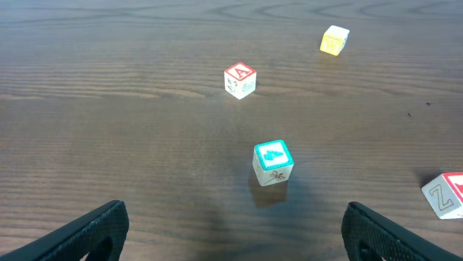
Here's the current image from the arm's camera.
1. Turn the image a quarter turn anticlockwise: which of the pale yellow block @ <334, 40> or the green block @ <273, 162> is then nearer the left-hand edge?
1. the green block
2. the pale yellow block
2.
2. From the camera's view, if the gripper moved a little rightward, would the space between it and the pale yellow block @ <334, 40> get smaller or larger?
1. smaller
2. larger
1.
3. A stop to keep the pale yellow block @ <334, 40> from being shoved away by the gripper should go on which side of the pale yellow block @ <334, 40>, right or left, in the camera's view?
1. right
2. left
1.
